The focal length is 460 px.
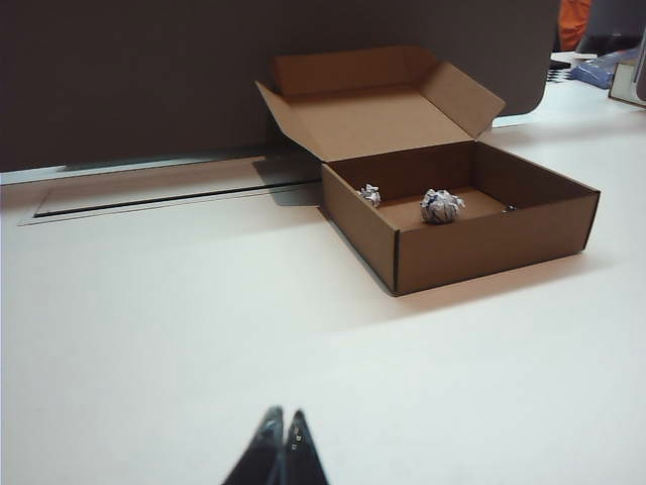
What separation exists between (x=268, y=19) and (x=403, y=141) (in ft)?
0.852

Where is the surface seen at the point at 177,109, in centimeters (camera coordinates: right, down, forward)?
(-22.0, -19.1, 65.6)

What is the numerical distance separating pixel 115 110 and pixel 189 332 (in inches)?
16.55

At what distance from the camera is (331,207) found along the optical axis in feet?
1.675

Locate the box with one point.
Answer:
(460, 217)

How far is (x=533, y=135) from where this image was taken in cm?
76.8

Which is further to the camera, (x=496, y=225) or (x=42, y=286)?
(x=42, y=286)

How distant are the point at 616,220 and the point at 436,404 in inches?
13.38

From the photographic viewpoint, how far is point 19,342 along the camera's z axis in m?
0.357

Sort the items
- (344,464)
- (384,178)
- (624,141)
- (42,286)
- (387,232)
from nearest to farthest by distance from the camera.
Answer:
1. (344,464)
2. (387,232)
3. (42,286)
4. (384,178)
5. (624,141)

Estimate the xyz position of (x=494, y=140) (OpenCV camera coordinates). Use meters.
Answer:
(0.264, -0.167, 0.748)

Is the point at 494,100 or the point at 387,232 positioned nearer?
the point at 387,232

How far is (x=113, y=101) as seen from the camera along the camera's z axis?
63.1 centimetres

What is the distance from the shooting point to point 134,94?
633mm

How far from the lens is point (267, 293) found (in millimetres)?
401

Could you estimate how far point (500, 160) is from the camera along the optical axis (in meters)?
0.529

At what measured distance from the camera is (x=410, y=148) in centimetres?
54.6

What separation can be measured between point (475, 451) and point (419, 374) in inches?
2.48
